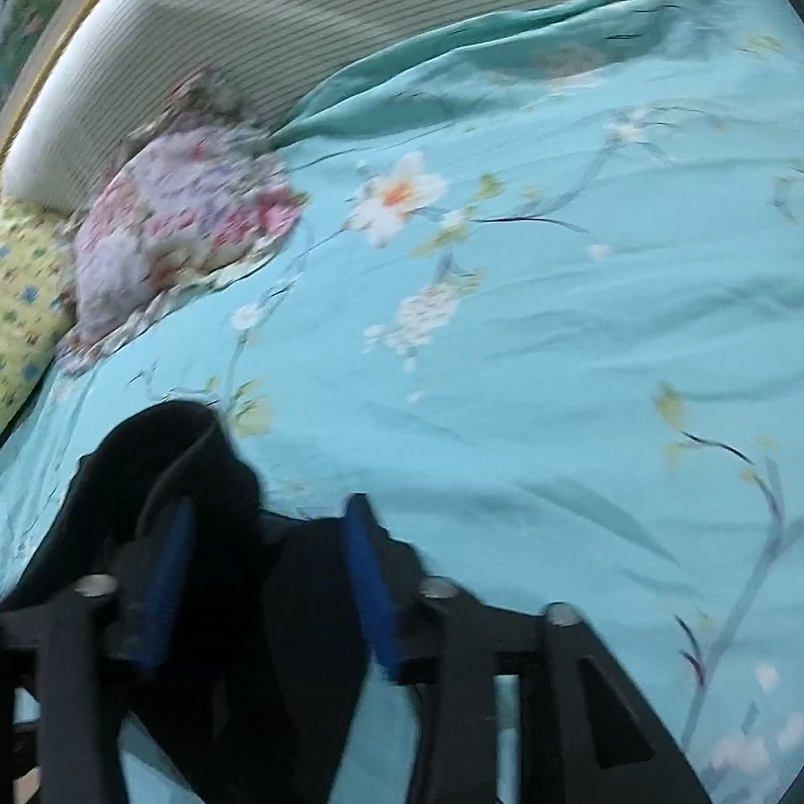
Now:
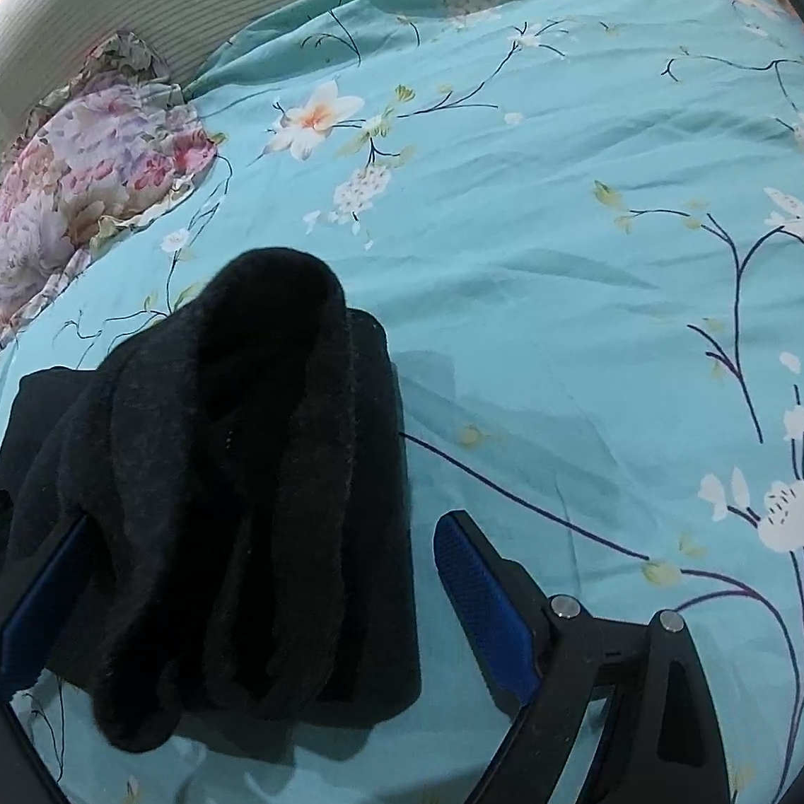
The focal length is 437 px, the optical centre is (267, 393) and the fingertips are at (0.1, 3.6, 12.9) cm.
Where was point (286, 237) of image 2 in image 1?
[343, 353]
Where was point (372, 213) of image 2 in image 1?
[428, 352]
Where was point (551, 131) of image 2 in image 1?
[635, 287]
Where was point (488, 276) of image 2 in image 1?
[512, 495]
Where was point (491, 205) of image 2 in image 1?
[544, 387]
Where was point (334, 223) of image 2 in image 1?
[392, 350]
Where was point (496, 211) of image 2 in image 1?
[546, 399]
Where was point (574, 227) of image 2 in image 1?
[621, 444]
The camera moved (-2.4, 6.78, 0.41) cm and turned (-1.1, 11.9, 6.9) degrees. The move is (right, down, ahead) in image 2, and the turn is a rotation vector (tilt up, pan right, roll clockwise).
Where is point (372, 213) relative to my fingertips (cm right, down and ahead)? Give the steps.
In image 1: (428, 352)
Lens distortion: too large to triangulate
Depth by eye ~ 22.3 cm
Right of the camera ~ 5.8 cm
Down from the camera ~ -10.0 cm
Offset = (right, down, depth) - fingertips = (5.8, -10.0, 22.3) - (0.1, 3.6, 12.9) = (5.7, -13.6, 9.4) cm
Is that point where the fingertips would close? no
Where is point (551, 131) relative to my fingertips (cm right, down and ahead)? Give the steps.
In image 1: (635, 287)
Lens distortion: too large to triangulate
Depth by eye ~ 15.8 cm
Right of the camera ~ 14.6 cm
Down from the camera ~ -13.4 cm
Offset = (right, down, depth) - fingertips = (14.6, -13.4, 15.8) - (0.1, 3.6, 12.9) = (14.5, -17.0, 2.9) cm
Is that point where the fingertips would close? no
